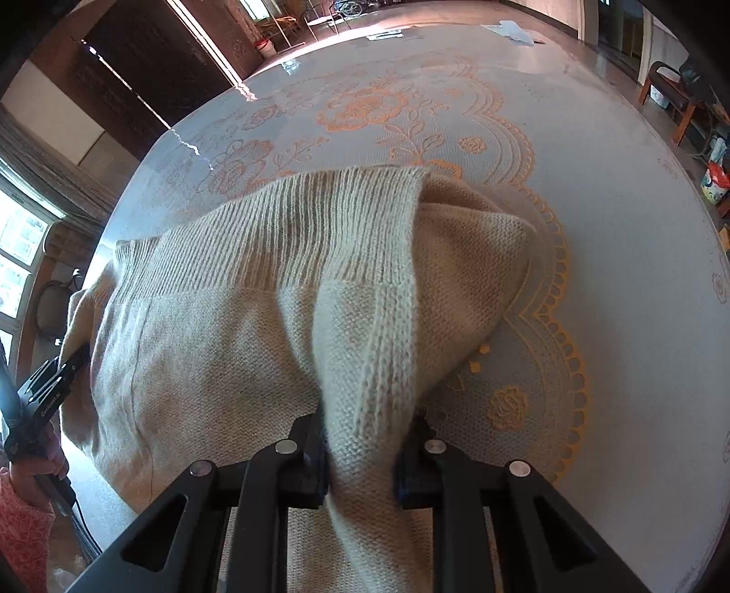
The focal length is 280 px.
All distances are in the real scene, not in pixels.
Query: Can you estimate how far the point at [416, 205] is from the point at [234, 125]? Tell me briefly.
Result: My estimate is 36.2 cm.
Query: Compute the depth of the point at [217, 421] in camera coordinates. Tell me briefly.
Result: Around 13.7 cm.
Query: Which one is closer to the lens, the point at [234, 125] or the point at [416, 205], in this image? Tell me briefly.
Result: The point at [416, 205], it seems.
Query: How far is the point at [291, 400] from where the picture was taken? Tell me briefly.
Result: I'd say 13.4 cm.
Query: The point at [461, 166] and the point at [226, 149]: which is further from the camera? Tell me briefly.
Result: The point at [226, 149], it's more distant.
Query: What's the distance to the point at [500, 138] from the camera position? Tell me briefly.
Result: I'd say 15.7 cm.
